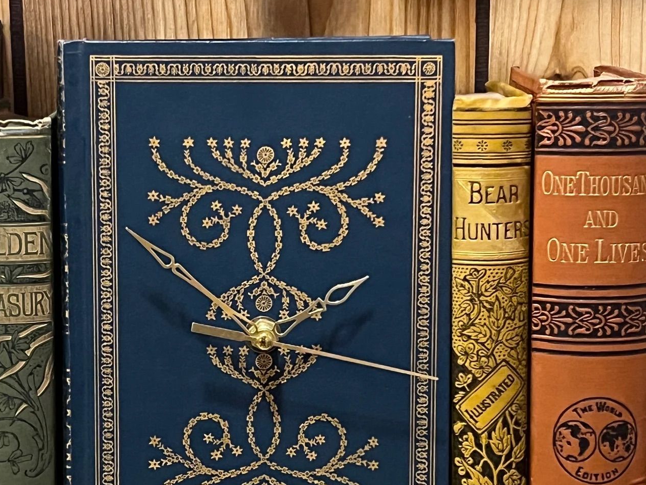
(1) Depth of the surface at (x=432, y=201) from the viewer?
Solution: Approximately 70.1 centimeters.
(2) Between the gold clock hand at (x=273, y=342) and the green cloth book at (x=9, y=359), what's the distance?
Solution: Close to 10.0 centimeters.
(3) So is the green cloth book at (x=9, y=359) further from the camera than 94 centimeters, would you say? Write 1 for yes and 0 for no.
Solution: 0
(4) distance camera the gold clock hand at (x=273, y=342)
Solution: Somewhere near 70.2 centimeters.
